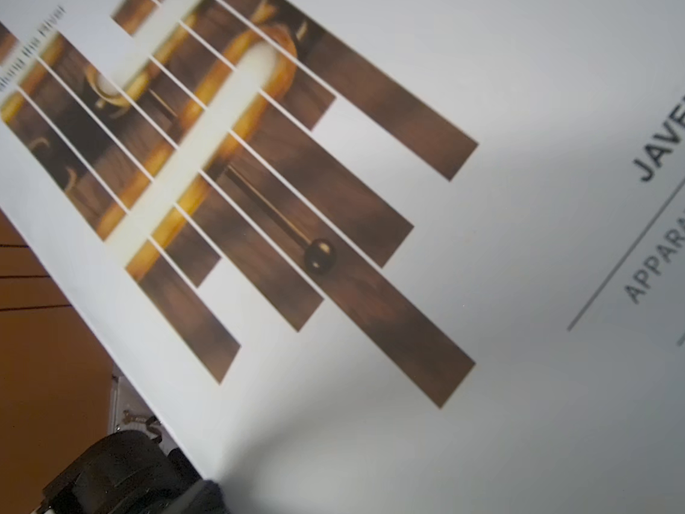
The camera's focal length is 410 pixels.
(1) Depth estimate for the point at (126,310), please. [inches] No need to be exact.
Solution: 5
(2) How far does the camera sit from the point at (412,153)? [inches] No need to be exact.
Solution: 3
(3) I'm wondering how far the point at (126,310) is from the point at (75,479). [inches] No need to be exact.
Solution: 12
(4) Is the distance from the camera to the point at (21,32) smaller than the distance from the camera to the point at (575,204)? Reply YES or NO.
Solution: NO
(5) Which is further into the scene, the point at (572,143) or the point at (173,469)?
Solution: point at (173,469)
